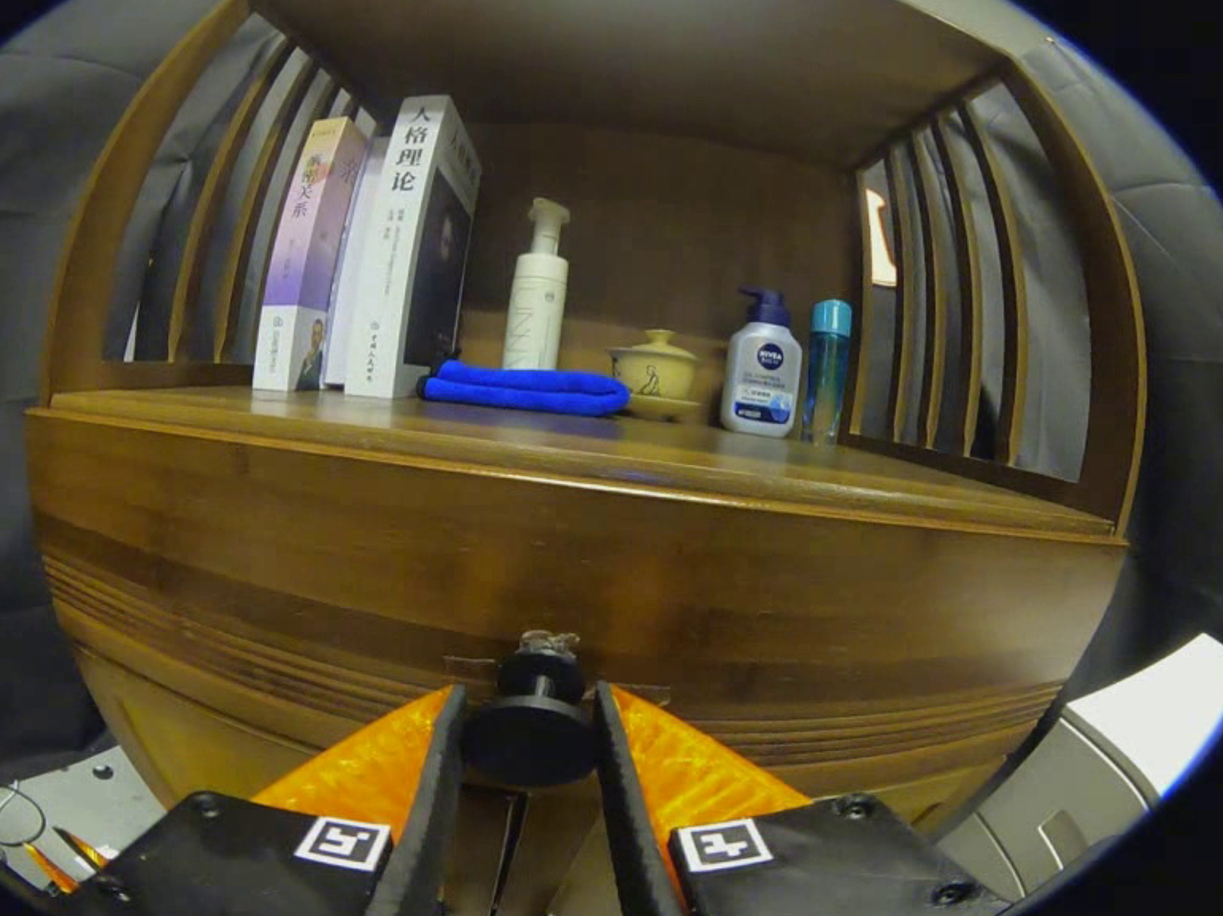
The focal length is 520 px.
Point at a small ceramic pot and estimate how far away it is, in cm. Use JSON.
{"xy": [655, 372], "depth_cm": 38.4}
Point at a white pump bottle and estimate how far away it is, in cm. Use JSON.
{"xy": [537, 289], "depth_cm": 36.9}
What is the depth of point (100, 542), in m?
0.166
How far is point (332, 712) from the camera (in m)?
0.162
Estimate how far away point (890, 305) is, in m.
0.400
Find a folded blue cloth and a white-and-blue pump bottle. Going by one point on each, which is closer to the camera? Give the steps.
Folded blue cloth: at (524, 391), depth ≈ 32.6 cm
White-and-blue pump bottle: at (761, 367), depth ≈ 38.1 cm
Comparison: 32.6 < 38.1
Closer: folded blue cloth
